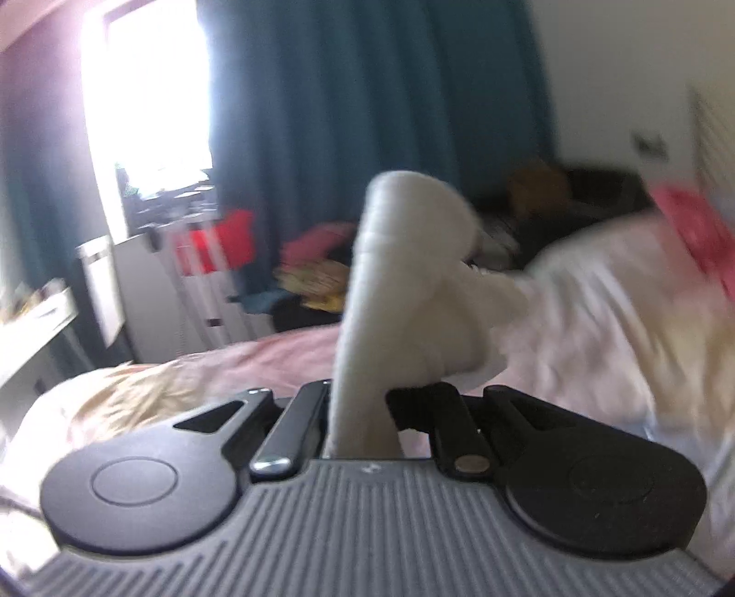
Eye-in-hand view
- Find out if the surface at (210, 70) is farther than 0.58 meters from the camera
- Yes
- Checking: how far is the surface at (438, 22) from my camera right now, in meters?
- Approx. 1.20 meters
- How far off is the surface at (171, 372) from whoever took this picture, in meters?
- Approx. 0.51 meters
- Distance, the surface at (355, 147) to the surface at (438, 22), in meters?
- Approx. 0.75 meters
- Compared with the surface at (264, 407), is the surface at (355, 147) farther from the camera?
- Yes
